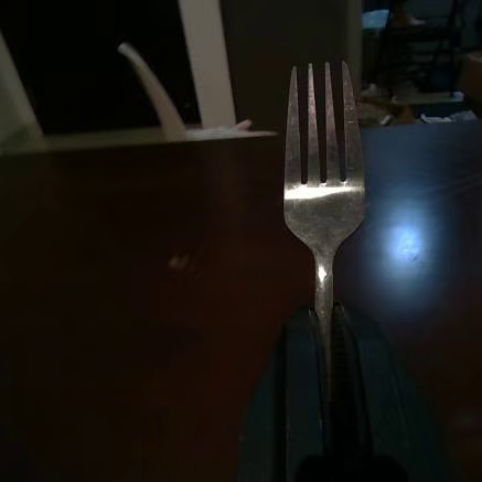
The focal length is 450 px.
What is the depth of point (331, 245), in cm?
12.0
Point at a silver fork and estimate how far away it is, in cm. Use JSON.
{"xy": [323, 212], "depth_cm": 12.5}
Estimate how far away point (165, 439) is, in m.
0.220
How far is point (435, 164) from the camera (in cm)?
43.7
